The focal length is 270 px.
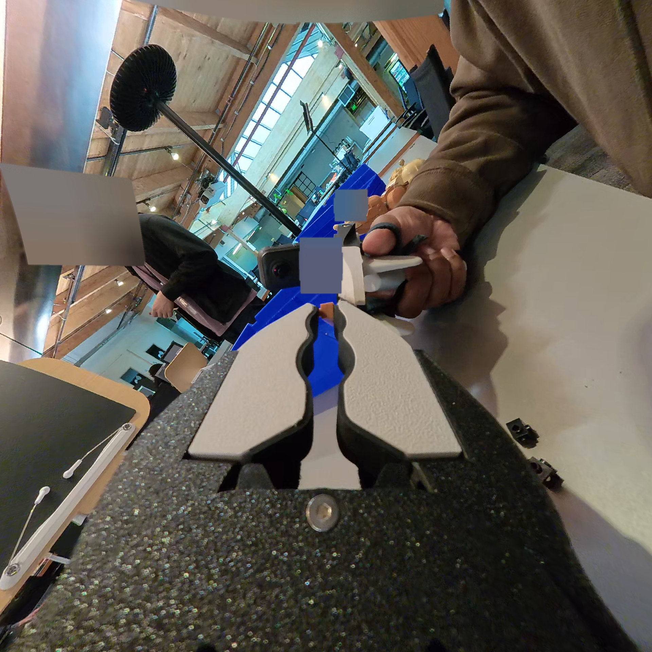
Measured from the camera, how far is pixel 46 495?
38.6 centimetres

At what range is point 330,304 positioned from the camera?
0.440 feet

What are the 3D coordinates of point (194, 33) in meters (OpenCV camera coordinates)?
(-1.547, -3.431, 3.208)

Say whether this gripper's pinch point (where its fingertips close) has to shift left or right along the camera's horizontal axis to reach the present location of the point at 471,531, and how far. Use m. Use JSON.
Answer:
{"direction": "right", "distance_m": 0.026}

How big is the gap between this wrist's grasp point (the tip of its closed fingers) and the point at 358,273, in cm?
4.1

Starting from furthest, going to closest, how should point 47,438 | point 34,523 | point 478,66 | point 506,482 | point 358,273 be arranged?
1. point 47,438
2. point 34,523
3. point 478,66
4. point 358,273
5. point 506,482

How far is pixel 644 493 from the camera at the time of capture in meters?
0.107

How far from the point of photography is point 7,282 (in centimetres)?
285.9

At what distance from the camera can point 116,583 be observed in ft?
0.137

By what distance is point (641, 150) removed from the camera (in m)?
0.173

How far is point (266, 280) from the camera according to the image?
0.284m

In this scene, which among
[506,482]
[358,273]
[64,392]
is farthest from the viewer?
[64,392]

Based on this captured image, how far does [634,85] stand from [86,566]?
297 mm

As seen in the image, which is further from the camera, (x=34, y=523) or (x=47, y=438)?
(x=47, y=438)

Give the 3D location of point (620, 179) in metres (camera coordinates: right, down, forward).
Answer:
(1.189, -0.591, 1.103)

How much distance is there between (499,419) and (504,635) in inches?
6.00

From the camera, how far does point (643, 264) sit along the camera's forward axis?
15.8 centimetres

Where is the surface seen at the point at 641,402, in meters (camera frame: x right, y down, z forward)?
(0.142, 0.034, 0.123)

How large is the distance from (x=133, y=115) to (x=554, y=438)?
1.960m

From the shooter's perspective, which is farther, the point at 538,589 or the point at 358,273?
the point at 358,273

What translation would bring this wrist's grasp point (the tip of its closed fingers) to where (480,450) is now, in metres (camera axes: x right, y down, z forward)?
(0.037, 0.039, -0.080)

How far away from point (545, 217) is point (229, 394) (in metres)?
0.301

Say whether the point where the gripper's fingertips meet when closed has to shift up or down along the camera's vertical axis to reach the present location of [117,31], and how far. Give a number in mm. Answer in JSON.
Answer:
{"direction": "up", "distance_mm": 2772}

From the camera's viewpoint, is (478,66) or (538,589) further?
(478,66)

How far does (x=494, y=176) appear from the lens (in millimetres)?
293

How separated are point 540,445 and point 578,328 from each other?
75 millimetres
